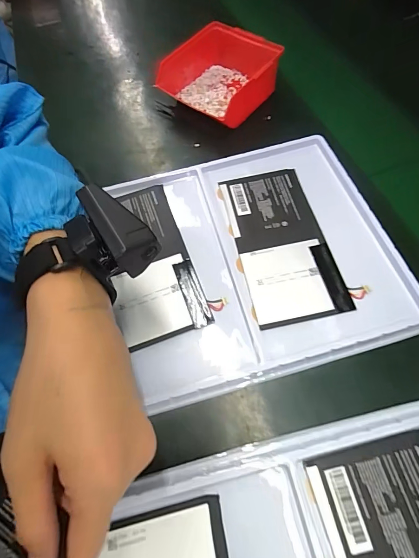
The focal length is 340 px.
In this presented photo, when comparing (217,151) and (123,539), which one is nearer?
(123,539)

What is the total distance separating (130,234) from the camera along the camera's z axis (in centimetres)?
21.4

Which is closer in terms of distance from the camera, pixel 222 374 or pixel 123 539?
pixel 123 539

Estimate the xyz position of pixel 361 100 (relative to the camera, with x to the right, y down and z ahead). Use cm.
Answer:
(35.5, -42.1, 73.8)

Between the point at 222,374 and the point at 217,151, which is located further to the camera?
the point at 217,151

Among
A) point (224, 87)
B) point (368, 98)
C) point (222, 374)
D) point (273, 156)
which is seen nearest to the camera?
point (222, 374)

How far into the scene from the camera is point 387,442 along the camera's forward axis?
0.898ft

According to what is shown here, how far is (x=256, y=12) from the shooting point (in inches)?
34.35

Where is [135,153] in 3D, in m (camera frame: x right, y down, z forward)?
(-0.099, -0.171, 0.429)

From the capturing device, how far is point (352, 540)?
256 mm

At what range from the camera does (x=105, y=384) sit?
192 millimetres

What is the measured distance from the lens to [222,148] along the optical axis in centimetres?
42.0

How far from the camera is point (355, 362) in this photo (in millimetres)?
326

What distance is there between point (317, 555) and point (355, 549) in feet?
0.078

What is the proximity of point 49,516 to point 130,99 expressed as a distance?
47.2 cm

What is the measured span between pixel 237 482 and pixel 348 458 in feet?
0.263

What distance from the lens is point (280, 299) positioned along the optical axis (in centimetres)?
33.7

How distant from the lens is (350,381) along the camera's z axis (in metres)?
0.324

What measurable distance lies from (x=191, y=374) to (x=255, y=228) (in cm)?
16.0

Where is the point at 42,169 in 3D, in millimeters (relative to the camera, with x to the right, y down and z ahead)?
(-122, -81, 233)

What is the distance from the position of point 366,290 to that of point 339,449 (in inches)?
5.50

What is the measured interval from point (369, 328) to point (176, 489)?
0.200 meters

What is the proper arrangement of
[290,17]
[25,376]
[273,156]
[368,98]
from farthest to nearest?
[290,17]
[368,98]
[273,156]
[25,376]
